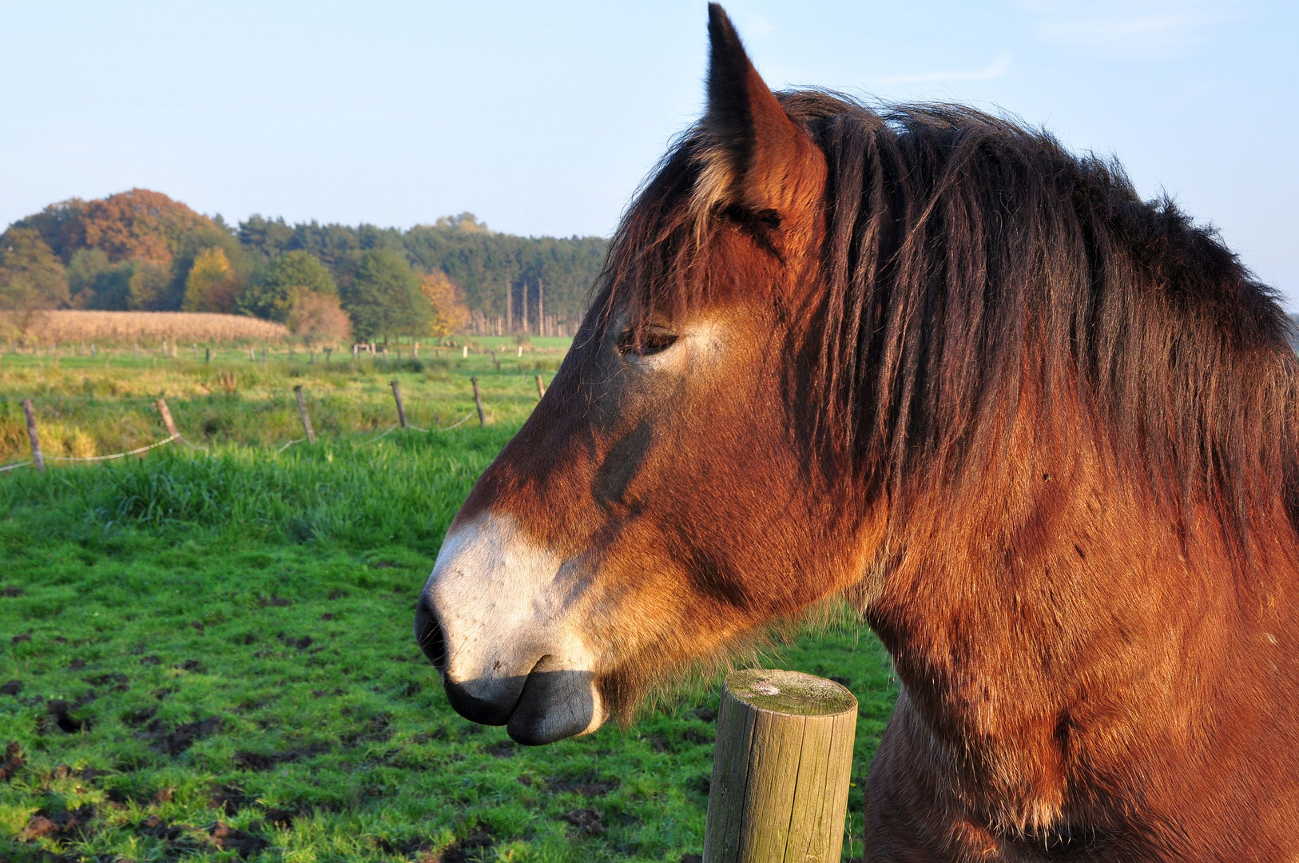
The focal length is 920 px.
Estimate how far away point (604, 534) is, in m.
0.782
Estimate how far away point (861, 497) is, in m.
0.773
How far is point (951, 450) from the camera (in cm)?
75.8
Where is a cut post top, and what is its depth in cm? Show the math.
Position in the image: (790, 692)
Opposite edges: (726, 682), (856, 703)
Apparent span = √((856 - 726)² + (703 - 682)²) = 132 px
True span ≈ 13.0 cm
Depth = focal length × true span / apparent span = 920 × 13.0 / 132 = 90.6 cm
